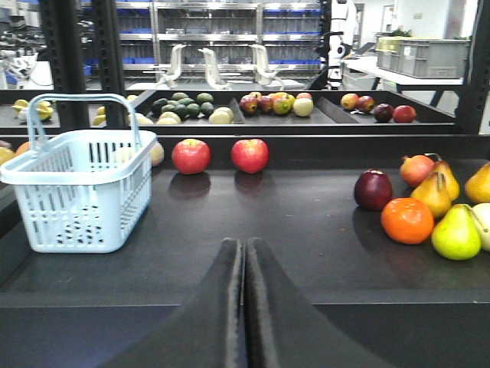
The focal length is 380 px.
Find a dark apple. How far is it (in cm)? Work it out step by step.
Position in the image: (373, 189)
Edge pixels: (373, 169), (373, 210)
Span in pixels = 210 − 169 = 41 px
Physical span ≈ 8.4 cm
Distance = focal length × physical span ÷ span in pixels = 380 × 8.4 ÷ 41 = 77.9 cm
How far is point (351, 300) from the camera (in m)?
0.43
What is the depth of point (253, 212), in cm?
77.7
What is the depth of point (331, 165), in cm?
104.8
